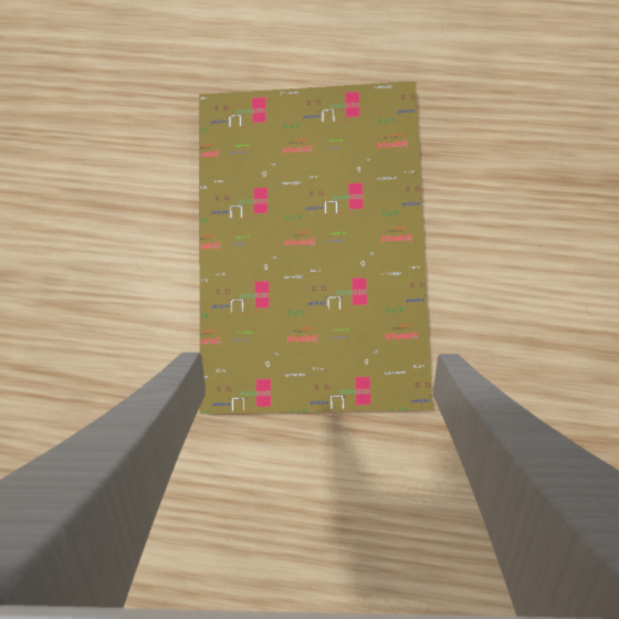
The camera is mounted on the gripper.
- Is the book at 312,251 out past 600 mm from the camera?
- No.
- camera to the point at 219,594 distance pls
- 245 mm.
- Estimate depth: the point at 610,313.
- 246 mm.
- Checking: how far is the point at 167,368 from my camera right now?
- 108 mm.
